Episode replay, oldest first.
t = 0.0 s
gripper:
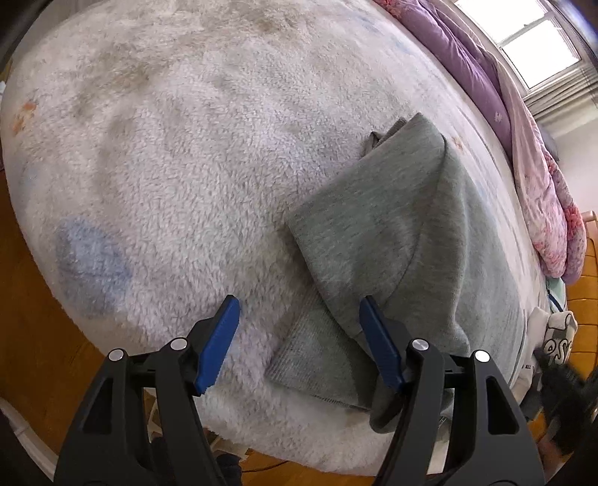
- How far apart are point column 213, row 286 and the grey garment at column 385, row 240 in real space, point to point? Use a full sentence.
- The actual distance between point column 213, row 286 and the grey garment at column 385, row 240 is close to 4.1 inches.
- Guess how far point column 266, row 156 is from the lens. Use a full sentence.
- Measured from the camera, point column 266, row 156 is 5.7 inches away.
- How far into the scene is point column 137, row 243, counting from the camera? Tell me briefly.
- The depth of point column 137, row 243 is 4.2 inches.
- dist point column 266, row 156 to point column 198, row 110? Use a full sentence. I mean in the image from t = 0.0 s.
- The estimated distance from point column 198, row 110 to point column 266, row 156 is 2.5 inches.
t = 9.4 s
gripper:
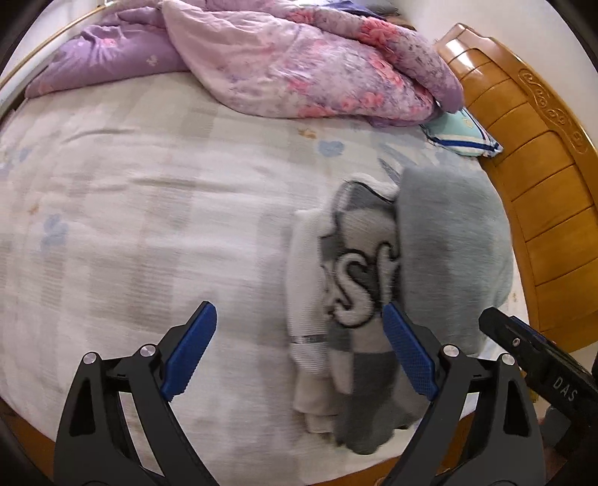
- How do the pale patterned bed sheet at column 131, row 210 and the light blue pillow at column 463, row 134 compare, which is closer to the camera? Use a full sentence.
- In this photo, of the pale patterned bed sheet at column 131, row 210 and the light blue pillow at column 463, row 134, the one closer to the camera is the pale patterned bed sheet.
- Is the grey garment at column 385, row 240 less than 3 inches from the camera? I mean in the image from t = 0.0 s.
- No.
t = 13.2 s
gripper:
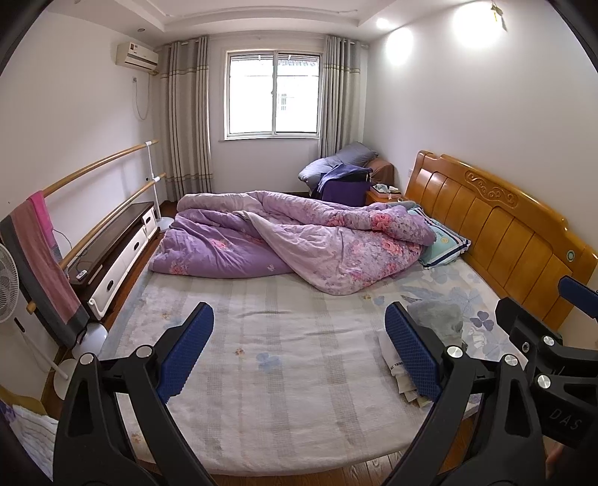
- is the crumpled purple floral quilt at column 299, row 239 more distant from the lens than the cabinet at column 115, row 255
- No.
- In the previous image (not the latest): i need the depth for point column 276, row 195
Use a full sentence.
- Point column 276, row 195 lies at roughly 14.9 inches from the camera.
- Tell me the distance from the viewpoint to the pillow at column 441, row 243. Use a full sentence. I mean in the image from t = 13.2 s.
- The pillow at column 441, row 243 sits 51.3 inches from the camera.
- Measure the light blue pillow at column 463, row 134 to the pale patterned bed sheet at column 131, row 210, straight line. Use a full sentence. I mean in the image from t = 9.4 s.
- A straight line from the light blue pillow at column 463, row 134 to the pale patterned bed sheet at column 131, row 210 would be 39.9 inches long.
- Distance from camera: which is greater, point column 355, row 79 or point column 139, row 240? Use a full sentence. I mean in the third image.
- For point column 355, row 79 versus point column 139, row 240, the deeper object is point column 355, row 79.
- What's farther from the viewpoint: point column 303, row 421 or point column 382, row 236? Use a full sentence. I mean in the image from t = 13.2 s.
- Seen from the camera, of point column 303, row 421 and point column 382, row 236 the further one is point column 382, row 236.
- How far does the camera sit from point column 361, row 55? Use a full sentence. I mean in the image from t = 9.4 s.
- Looking through the camera, point column 361, row 55 is about 17.3 inches away.
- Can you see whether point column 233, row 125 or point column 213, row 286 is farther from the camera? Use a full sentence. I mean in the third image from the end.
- Of point column 233, row 125 and point column 213, row 286, the one with the larger depth is point column 233, row 125.
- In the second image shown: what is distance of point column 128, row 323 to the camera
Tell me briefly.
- Point column 128, row 323 sits 9.1 inches from the camera.
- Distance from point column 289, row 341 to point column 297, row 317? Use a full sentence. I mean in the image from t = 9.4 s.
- The segment joining point column 297, row 317 and point column 289, row 341 has a length of 2.1 inches.
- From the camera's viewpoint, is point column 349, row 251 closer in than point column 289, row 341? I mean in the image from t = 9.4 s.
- Yes.
